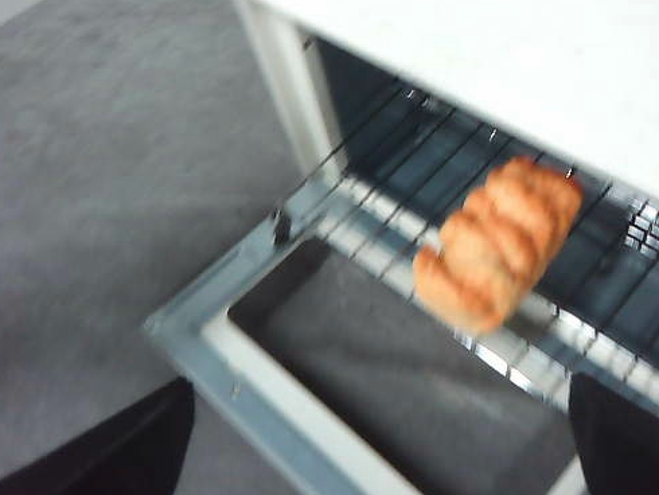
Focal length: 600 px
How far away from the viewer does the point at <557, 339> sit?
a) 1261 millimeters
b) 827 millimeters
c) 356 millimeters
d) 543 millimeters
c

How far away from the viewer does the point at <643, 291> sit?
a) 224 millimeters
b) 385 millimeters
b

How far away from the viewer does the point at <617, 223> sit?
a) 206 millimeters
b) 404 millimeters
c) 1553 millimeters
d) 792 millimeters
b

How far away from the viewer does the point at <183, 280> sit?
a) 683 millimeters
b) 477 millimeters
b

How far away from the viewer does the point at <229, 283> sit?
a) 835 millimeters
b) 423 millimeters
b

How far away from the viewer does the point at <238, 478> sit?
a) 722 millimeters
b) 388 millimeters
b

